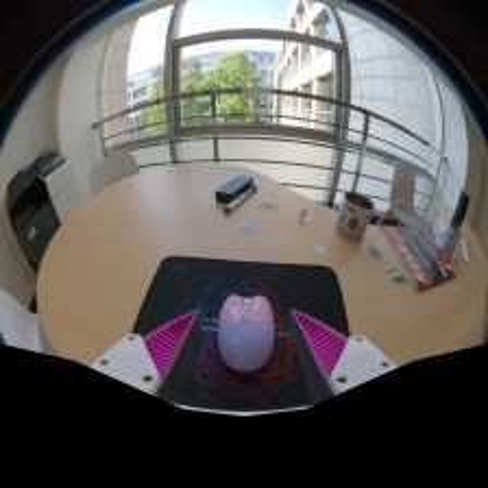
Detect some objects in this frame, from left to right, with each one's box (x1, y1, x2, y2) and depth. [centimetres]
white chair: [89, 150, 139, 196], 89.9 cm
black mouse pad: [133, 257, 351, 412], 17.3 cm
pink and purple computer mouse: [218, 294, 274, 373], 19.4 cm
blue marker pen: [224, 185, 257, 213], 50.1 cm
small sticker: [237, 220, 255, 233], 39.9 cm
small sticker: [257, 200, 279, 213], 45.9 cm
small sticker: [298, 209, 312, 224], 42.8 cm
red and white mug: [335, 192, 375, 242], 31.7 cm
small sticker: [364, 244, 386, 261], 33.7 cm
small sticker: [383, 266, 407, 285], 28.4 cm

